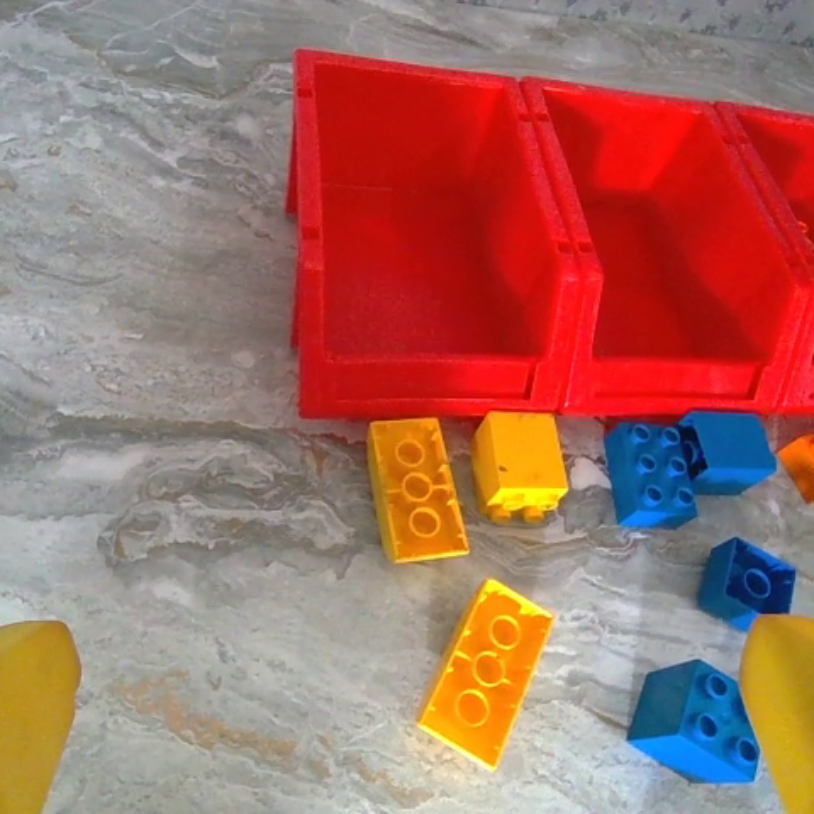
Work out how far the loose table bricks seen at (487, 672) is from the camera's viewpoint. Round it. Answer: About 10 inches.
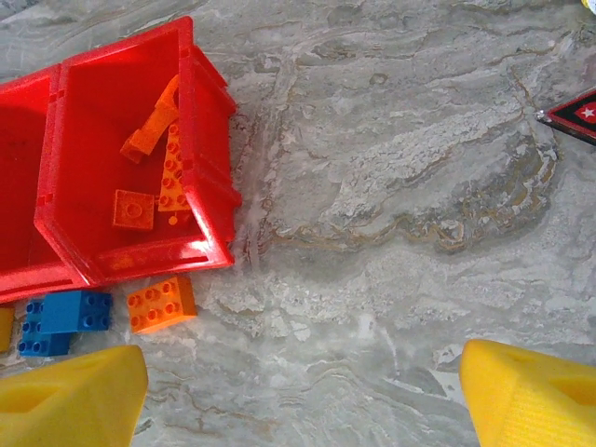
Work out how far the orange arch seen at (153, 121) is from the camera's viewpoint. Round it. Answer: About 12 inches.
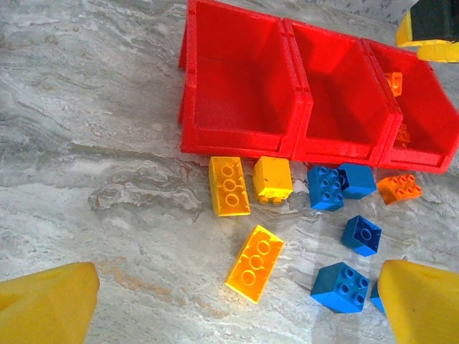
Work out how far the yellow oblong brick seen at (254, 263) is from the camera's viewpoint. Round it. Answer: About 10 inches.
